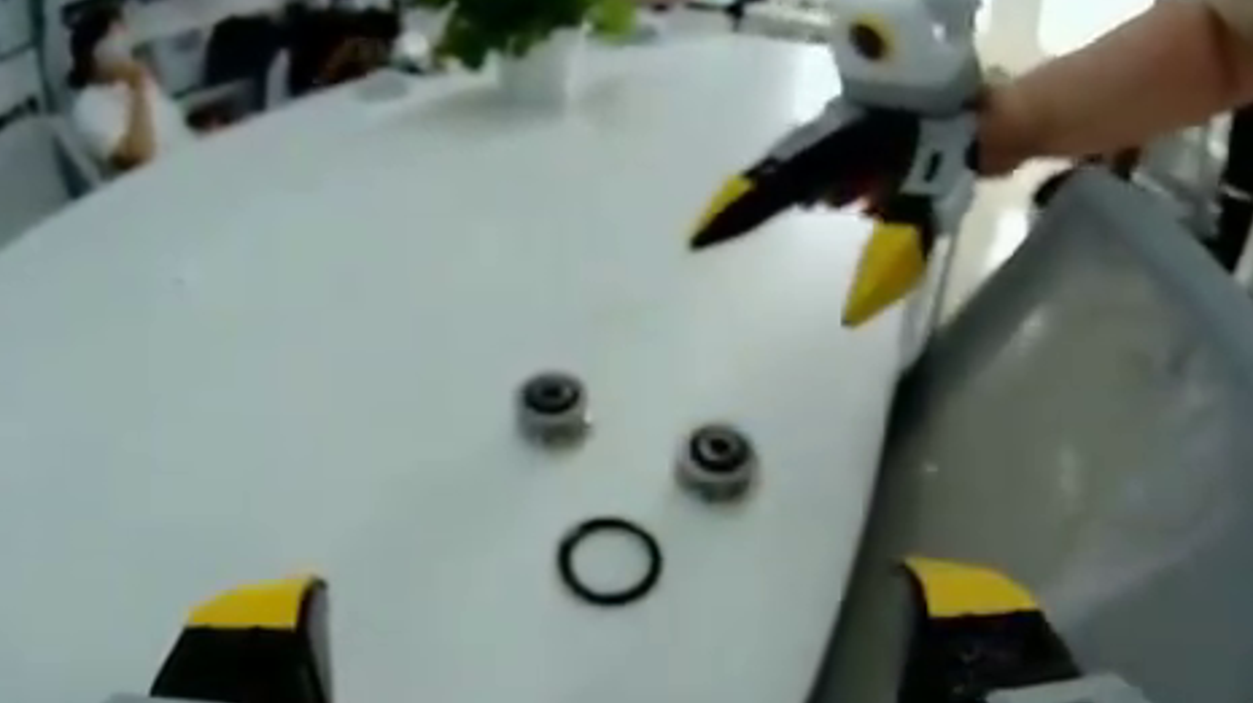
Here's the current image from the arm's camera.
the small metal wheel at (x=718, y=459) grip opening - 3.9 centimeters
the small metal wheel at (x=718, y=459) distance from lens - 26.8 centimeters
